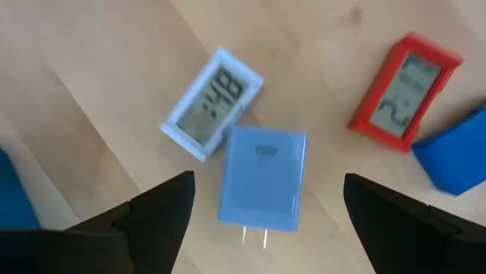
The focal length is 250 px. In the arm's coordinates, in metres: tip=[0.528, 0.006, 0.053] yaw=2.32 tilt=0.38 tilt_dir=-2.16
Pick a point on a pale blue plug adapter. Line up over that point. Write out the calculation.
Pale blue plug adapter: at (261, 177)
Going straight down, the gripper lands at: (268, 175)
Error right in the picture ≈ -0.004 m
Error up in the picture ≈ -0.001 m
Picture right, in the arm's axes = (cos(yaw), sin(yaw)) = (cos(2.32), sin(2.32)) = (-0.681, 0.732)
Picture up, in the arm's axes = (-sin(yaw), cos(yaw)) = (-0.732, -0.681)
Move = error right · picture right + error up · picture up = -0.004 · (-0.681, 0.732) + (-0.001) · (-0.732, -0.681) = (0.003, -0.002) m
New position = tip + move = (0.528, 0.006) + (0.003, -0.002) = (0.531, 0.004) m
Distance to move = √(0.003² + (-0.002)²) = 0.004 m
Lined up to begin with (within 0.02 m)? 0.004 < 0.02, so yes
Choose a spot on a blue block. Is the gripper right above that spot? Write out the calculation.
Blue block: at (453, 152)
Going straight down, the gripper lands at: (268, 175)
Error right in the picture ≈ 0.107 m
Error up in the picture ≈ 0.012 m
Picture right, in the arm's axes = (cos(yaw), sin(yaw)) = (cos(2.32), sin(2.32)) = (-0.681, 0.732)
Picture up, in the arm's axes = (-sin(yaw), cos(yaw)) = (-0.732, -0.681)
Move = error right · picture right + error up · picture up = 0.107 · (-0.681, 0.732) + 0.012 · (-0.732, -0.681) = (-0.082, 0.070) m
New position = tip + move = (0.528, 0.006) + (-0.082, 0.070) = (0.446, 0.076) m
Distance to move = √((-0.082)² + 0.070²) = 0.108 m
Lined up (within 0.02 m)? 0.108 ≥ 0.02, so no
